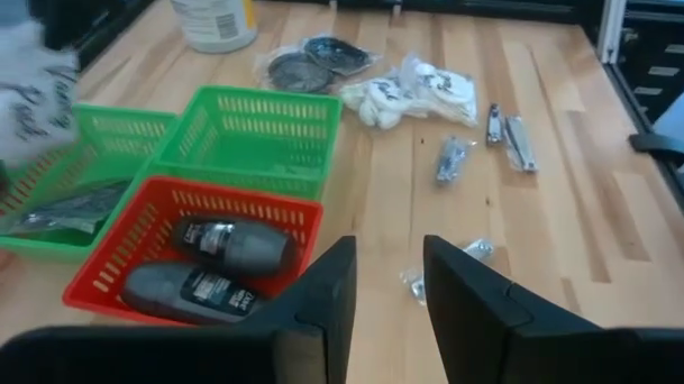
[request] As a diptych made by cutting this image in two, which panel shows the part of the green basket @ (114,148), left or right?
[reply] left
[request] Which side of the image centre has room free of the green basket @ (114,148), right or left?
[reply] right
